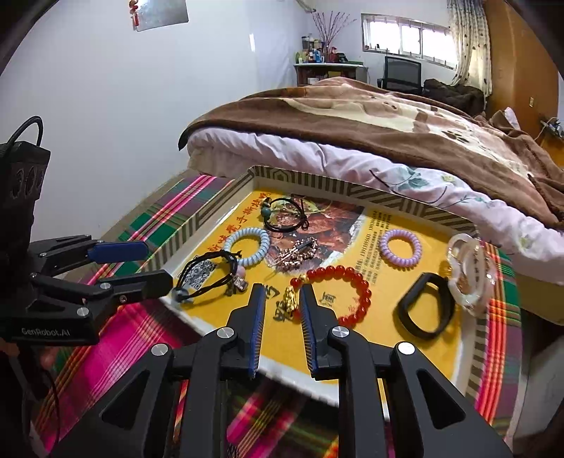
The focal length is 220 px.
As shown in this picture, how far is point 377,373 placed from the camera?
6.4 cm

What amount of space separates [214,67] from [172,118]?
537mm

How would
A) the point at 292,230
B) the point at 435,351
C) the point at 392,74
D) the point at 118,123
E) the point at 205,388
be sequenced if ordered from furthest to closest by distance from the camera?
1. the point at 392,74
2. the point at 118,123
3. the point at 292,230
4. the point at 435,351
5. the point at 205,388

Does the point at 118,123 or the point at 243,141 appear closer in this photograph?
the point at 243,141

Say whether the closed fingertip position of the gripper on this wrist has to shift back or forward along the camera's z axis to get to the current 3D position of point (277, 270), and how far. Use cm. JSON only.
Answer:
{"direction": "forward", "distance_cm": 8.8}

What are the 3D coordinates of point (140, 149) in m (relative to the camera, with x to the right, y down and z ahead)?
(-0.855, -0.535, 1.051)

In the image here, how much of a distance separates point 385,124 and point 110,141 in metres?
1.373

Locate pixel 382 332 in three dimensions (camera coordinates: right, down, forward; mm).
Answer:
(88, 82, 158)

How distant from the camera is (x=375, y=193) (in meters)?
0.251

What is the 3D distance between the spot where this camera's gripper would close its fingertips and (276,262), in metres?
0.095

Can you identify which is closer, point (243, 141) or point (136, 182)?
point (243, 141)

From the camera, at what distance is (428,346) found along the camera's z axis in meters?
0.139

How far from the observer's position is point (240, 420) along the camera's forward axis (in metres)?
0.122

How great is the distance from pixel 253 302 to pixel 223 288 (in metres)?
0.115

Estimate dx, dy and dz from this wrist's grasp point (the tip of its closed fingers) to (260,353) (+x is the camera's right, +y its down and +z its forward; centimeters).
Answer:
(-1.7, 6.1, 3.1)

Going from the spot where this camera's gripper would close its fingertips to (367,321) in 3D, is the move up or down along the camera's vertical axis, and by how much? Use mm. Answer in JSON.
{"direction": "down", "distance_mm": 37}

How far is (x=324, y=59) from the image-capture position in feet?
6.097

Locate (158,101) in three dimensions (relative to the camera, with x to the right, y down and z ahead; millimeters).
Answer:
(-761, -845, 1006)

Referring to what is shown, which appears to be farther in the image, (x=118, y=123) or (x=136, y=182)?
(x=136, y=182)

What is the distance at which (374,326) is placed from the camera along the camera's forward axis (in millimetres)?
163

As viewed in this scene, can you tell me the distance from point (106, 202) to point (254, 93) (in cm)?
150.6

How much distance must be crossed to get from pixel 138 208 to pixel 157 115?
2.004ft

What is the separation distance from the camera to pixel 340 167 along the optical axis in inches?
19.34

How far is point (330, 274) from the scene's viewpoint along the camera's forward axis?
204mm

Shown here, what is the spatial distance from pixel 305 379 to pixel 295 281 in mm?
89

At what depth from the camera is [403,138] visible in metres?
0.556

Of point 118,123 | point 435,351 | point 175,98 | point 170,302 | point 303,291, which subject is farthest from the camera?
point 175,98
